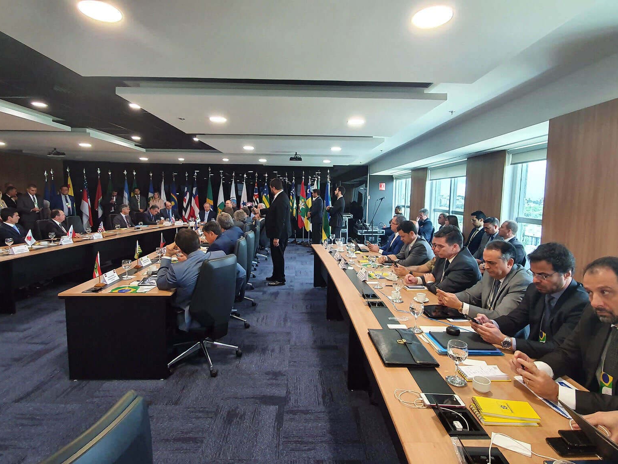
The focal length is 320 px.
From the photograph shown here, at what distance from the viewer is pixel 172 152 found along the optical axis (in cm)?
856

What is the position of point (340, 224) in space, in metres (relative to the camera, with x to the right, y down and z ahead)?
(0.80, -0.18, 8.22)

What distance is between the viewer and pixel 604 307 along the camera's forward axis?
4.31 feet

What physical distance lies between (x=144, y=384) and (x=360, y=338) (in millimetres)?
1881

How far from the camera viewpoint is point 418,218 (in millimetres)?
7119

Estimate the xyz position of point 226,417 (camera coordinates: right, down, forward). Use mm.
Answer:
(-574, 1280, 2229)

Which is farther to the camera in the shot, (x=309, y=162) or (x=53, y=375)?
(x=309, y=162)

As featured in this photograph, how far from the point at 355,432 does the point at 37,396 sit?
2357mm

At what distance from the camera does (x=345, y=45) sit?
2.09 m

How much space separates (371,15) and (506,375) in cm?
189

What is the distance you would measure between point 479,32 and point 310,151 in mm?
5455

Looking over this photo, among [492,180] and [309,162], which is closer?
[492,180]

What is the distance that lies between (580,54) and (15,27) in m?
4.04

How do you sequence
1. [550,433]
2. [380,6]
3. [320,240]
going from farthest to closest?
[320,240] > [380,6] > [550,433]

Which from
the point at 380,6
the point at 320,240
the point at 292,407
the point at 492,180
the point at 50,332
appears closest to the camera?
the point at 380,6

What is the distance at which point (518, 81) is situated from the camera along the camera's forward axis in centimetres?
328

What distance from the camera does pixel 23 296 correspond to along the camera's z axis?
14.9 ft

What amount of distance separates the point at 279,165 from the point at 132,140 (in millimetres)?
4660

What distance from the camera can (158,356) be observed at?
259 cm

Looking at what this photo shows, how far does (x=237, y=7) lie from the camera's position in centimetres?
168

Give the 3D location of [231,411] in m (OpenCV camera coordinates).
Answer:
(-0.55, 1.27, 2.29)

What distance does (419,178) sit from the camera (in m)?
8.78

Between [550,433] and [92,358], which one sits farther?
[92,358]
